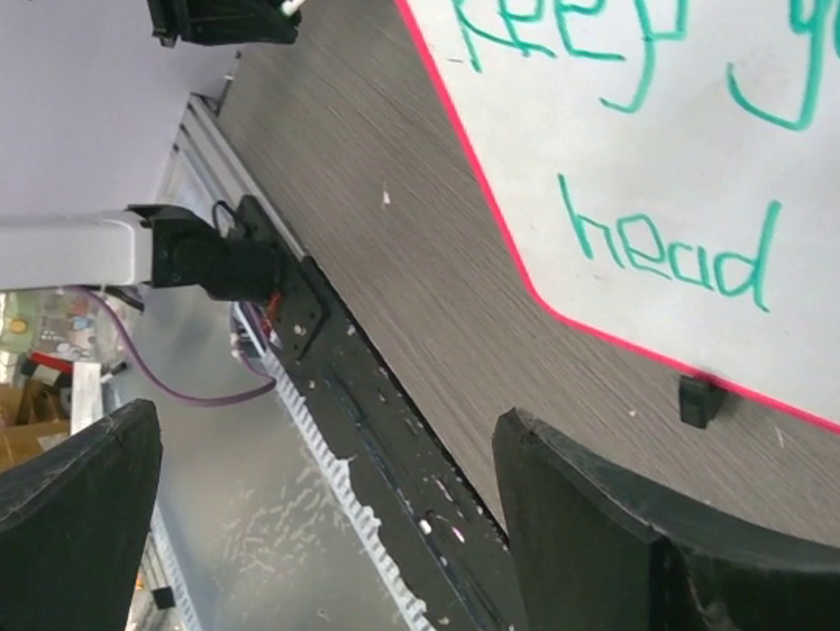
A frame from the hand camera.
fingertips—the board at (731, 111) distance (millimetres)?
Answer:
165
